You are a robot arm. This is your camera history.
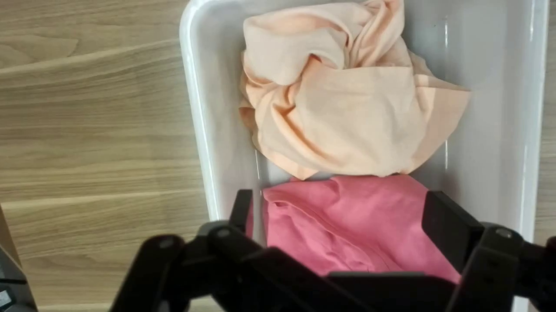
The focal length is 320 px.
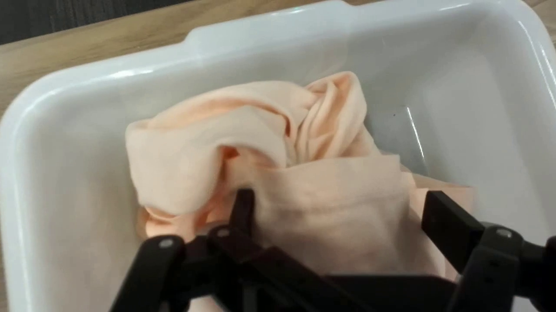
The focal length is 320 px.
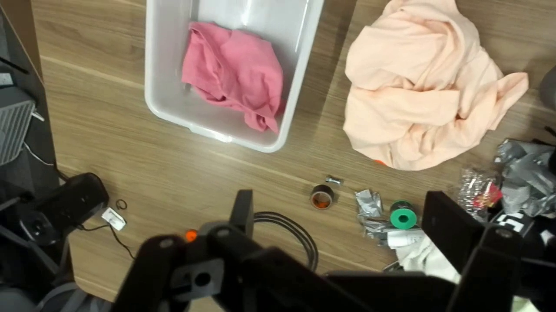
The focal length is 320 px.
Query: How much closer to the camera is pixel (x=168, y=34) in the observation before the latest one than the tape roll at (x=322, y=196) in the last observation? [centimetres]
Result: 44.2 centimetres.
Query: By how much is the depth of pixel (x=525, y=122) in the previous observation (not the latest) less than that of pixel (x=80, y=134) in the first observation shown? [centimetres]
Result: 22.0 centimetres.
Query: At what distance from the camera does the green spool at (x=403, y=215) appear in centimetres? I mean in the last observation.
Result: Around 64.2 centimetres.
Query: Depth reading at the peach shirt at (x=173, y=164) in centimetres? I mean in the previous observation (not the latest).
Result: Around 14.3 centimetres.
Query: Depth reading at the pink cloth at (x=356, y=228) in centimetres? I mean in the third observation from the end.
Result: Around 31.9 centimetres.
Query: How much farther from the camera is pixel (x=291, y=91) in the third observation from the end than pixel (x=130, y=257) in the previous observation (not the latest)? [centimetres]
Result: 5.1 centimetres.
